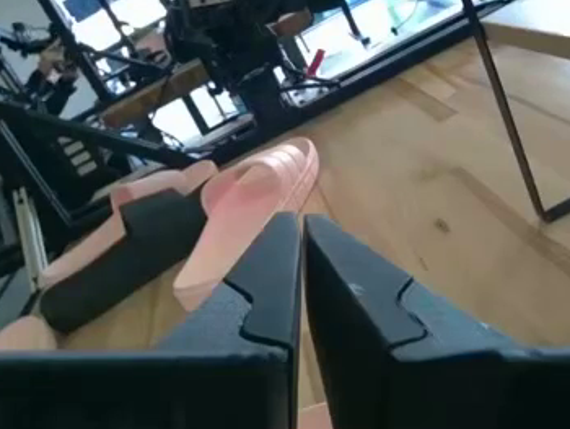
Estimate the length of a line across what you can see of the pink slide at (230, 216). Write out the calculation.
True size ≈ 17.0 cm
Edge pixels: (187, 258), (310, 141)
Apparent size = √((310 − 187)² + (258 − 141)²) = 170 px
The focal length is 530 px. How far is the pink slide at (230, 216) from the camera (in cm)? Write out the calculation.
Depth = focal length × true size / apparent size = 530 × 17.0 / 170 = 53.0 cm
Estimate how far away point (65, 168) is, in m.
0.817
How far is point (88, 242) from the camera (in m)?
0.614
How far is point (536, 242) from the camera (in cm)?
33.8
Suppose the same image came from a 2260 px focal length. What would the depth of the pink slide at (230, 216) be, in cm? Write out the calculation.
Depth = focal length × true size / apparent size = 2260 × 17.0 / 170 = 226.0 cm
